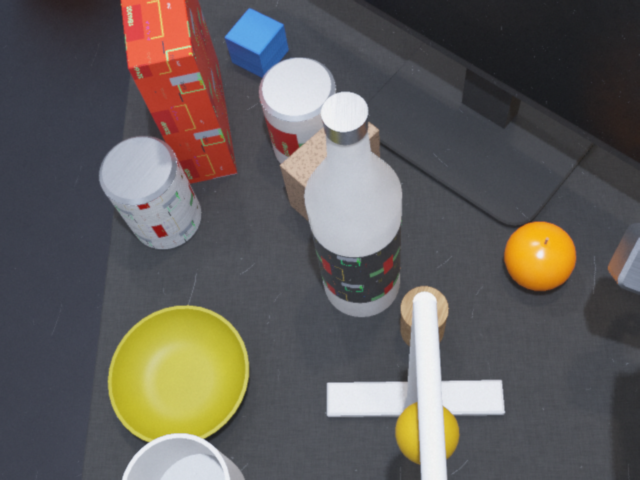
How far away does the box at (180, 83) sit from the point where this was shot?
A: 12.0 centimeters B: 38.2 centimeters C: 68.2 centimeters D: 21.4 centimeters
Answer: C
How far away does the can at (151, 191) sit from the point where this was shot?
A: 16.4 centimeters B: 43.5 centimeters C: 71.0 centimeters D: 26.7 centimeters
Answer: C
How far away does the block at (257, 43) sit from the point where this was shot?
A: 177.1 centimeters B: 84.8 centimeters
Answer: B
How far away does the monitor at (503, 64) sit from the point where this was shot?
A: 71.9 centimeters B: 50.7 centimeters C: 35.8 centimeters D: 25.2 centimeters
Answer: A
How far away does the spot at pixel (552, 94) sit from the point where this was shot?
A: 48.5 centimeters B: 70.3 centimeters C: 101.9 centimeters
Answer: B
How far away does the spot at pixel (521, 159) sit from the point where this was shot?
A: 80.4 centimeters B: 50.6 centimeters
Answer: A
